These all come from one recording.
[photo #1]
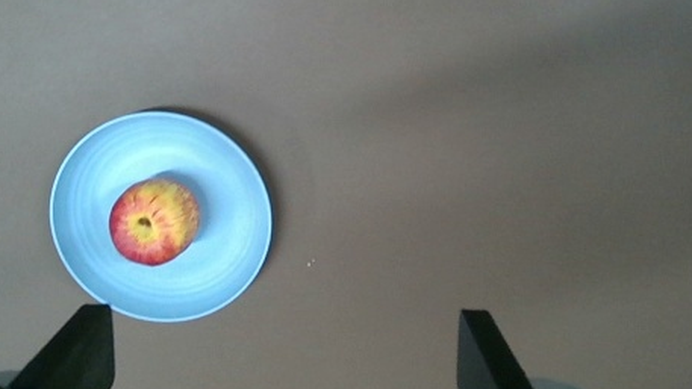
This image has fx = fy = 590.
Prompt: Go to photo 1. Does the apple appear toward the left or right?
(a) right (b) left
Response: (b)

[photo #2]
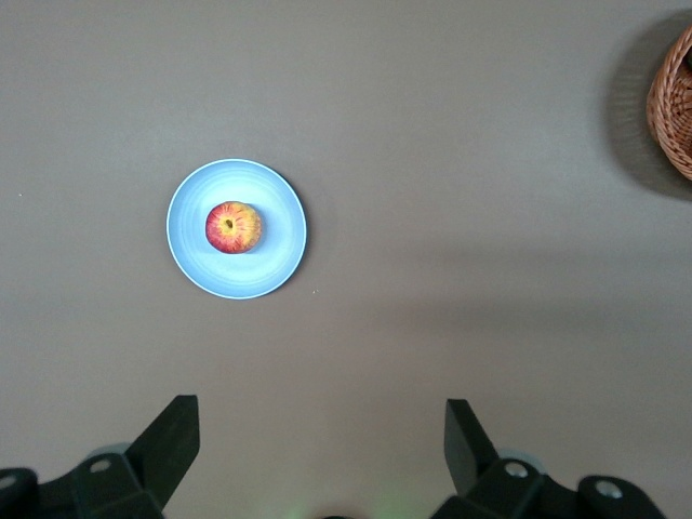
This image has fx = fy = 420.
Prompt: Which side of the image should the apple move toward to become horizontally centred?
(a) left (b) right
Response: (b)

